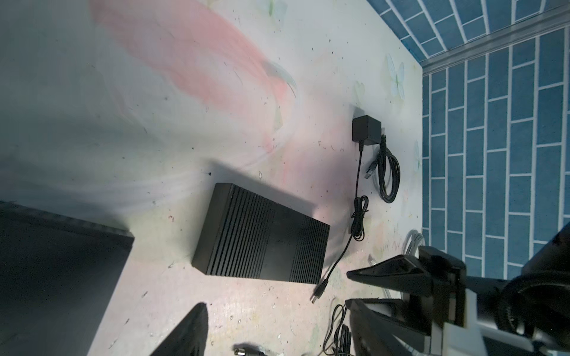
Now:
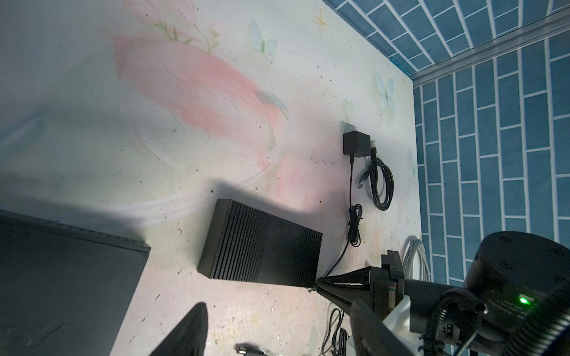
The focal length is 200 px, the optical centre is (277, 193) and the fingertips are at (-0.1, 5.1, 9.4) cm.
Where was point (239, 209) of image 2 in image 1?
[242, 195]
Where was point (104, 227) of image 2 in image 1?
[76, 211]
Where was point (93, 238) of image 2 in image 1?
[60, 226]
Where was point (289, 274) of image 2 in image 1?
[294, 270]
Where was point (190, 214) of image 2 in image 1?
[184, 199]
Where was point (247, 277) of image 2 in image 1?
[248, 273]
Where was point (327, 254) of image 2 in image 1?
[332, 248]
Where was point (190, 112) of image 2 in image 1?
[184, 78]
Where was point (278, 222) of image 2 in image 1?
[284, 212]
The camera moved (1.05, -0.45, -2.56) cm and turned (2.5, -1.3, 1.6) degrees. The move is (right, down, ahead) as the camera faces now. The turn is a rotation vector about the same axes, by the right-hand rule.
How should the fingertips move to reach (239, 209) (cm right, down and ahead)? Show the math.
In image 1: (242, 195)
Lens distortion: small
Corrected for the turn = (242, 195) rotated by (-2.5, 1.3, -1.6) degrees = (247, 205)
Disparity in x = 247 − 239 = 8 px, too small to triangulate
Estimated depth ≈ 18.8 cm
Right of the camera ≈ -3.5 cm
Down from the camera ≈ 1.3 cm
From the fingertips = (right, down, depth) − fingertips = (-3.5, 1.3, 18.8) − (-0.1, 5.1, 9.4) = (-3.4, -3.8, 9.4) cm
Between the fingers? no
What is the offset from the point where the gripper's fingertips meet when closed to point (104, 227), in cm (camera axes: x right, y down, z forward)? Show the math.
In image 1: (76, 211)
Lens distortion: small
Corrected for the turn = (76, 211) rotated by (-2.5, 1.3, -1.6) degrees = (85, 225)
Disparity in x = 85 − 104 = -19 px
Pixels from centre = 85 − 277 = -192 px
Depth = (focal length × move right − pixels from centre × move ahead) / disparity = (200 × 1.05 − (-192) × (-2.56)) / (-19) = (210 − 491.52) / (-19) = -281.52 / (-19) = 14.8 cm
Right of the camera ≈ -12.8 cm
Down from the camera ≈ 2.3 cm
From the fingertips = (right, down, depth) − fingertips = (-12.8, 2.3, 14.8) − (-0.1, 5.1, 9.4) = (-12.7, -2.8, 5.4) cm
Between the fingers? no
